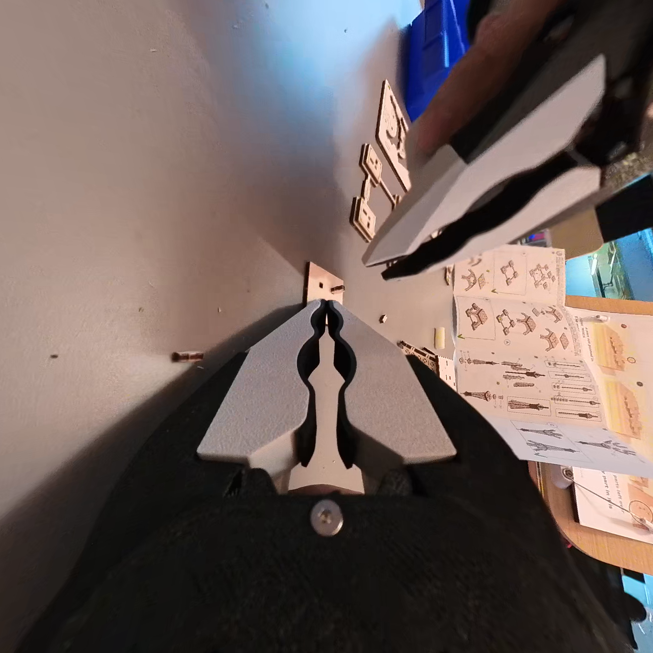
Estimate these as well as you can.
* **true distance the square wooden plate near (318, 286) to the instruction sheet near (530, 353):** 0.360m
* **the loose peg near (187, 356) distance from viewpoint:** 0.094m
* **distance from camera to the spot at (130, 374):** 0.083m
* **the table near (177, 177) observed depth:** 0.102m
* **the short peg near (338, 288) distance from lens:** 0.165m
* **camera range to the instruction sheet near (530, 353):** 0.373m
* **the square wooden plate near (318, 286) distance from viewpoint:** 0.156m
* **closer one (the spot at (354, 4), the blue bin near (434, 53)):** the spot at (354, 4)
